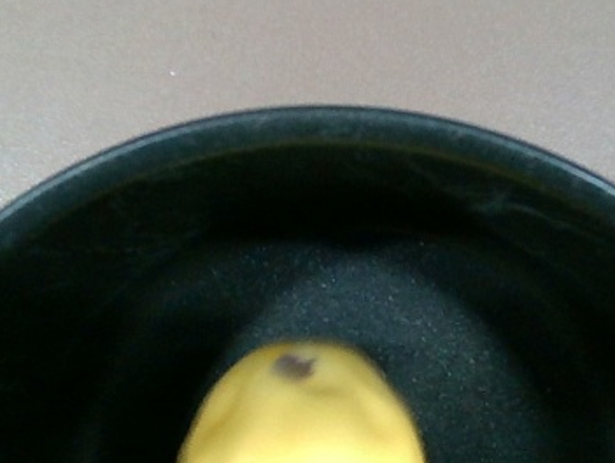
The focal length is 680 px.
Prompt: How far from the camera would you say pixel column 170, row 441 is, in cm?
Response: Roughly 18.8 centimetres.

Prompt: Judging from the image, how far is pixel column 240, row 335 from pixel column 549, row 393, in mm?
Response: Straight line: 85 millimetres.

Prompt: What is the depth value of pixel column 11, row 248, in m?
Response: It's about 0.113 metres away.

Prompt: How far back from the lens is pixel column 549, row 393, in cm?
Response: 17.3 centimetres, roughly.

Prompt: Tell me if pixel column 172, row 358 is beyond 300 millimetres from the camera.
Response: No.

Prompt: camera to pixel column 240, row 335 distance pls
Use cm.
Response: That's 18.7 centimetres.

